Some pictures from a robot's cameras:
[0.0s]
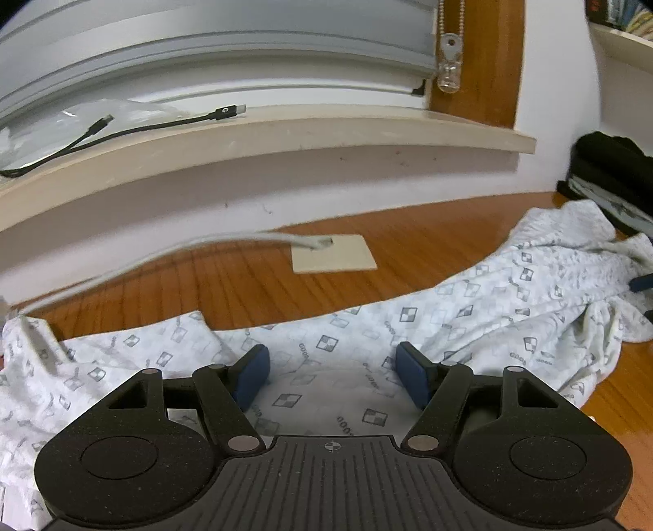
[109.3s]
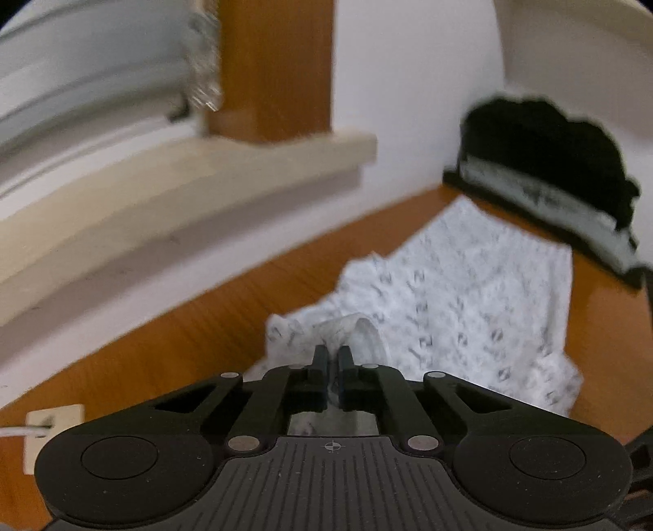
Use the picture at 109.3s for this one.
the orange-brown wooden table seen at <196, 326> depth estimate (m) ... 0.22
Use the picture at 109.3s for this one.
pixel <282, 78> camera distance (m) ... 0.19
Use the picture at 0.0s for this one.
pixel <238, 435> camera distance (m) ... 0.07
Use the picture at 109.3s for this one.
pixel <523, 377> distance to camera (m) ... 0.18
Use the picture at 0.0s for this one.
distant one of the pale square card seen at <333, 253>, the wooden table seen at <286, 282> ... pale square card
